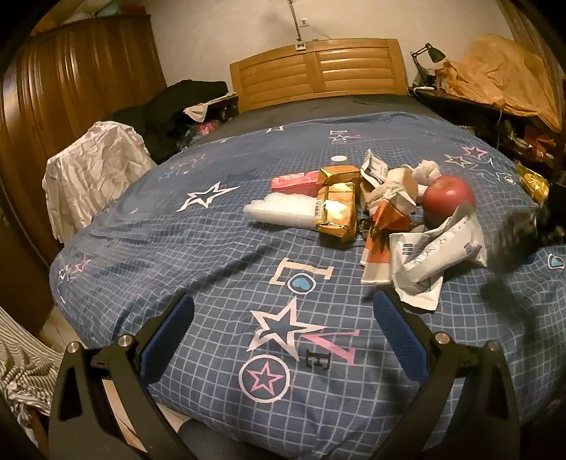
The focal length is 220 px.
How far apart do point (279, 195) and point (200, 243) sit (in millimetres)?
140

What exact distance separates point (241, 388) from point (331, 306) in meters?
0.11

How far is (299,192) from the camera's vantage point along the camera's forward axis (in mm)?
321

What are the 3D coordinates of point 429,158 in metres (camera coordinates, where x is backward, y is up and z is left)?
(-0.386, 0.168, -0.321)

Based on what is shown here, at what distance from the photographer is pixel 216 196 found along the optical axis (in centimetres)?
43.4

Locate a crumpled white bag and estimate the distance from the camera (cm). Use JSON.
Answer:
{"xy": [435, 251], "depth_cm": 16.3}

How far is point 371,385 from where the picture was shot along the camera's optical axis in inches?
4.56

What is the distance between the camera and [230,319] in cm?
19.4

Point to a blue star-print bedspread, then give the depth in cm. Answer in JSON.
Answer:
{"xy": [212, 268], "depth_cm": 24.5}

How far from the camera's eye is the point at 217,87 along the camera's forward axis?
5.360 ft

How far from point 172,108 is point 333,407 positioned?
1.95m

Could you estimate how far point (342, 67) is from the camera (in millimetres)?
1337

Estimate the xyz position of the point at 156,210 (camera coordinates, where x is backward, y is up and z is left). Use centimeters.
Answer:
(-46.4, 5.7, 31.8)

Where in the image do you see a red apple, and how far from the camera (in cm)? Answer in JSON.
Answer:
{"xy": [447, 197], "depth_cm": 20.2}

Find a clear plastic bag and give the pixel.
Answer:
[279,212]

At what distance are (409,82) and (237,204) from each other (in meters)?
1.88

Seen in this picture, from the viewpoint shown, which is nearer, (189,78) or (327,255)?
(327,255)

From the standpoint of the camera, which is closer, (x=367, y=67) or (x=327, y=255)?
(x=327, y=255)

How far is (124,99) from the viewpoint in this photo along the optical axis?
1.29 meters

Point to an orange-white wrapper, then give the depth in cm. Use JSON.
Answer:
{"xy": [383, 226], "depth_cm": 17.3}

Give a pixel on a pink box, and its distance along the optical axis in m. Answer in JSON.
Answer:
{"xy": [295, 182], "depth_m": 0.326}

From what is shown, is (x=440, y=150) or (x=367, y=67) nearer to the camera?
(x=440, y=150)

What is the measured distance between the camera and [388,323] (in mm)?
91
